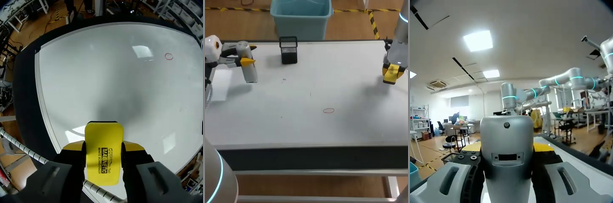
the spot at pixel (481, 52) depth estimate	2.05 metres.
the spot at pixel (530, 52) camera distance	2.27 metres.
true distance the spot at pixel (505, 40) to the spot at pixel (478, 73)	1.90 metres.
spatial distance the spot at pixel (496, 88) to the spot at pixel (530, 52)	3.07 metres.
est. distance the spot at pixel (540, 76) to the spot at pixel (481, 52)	3.03 metres.
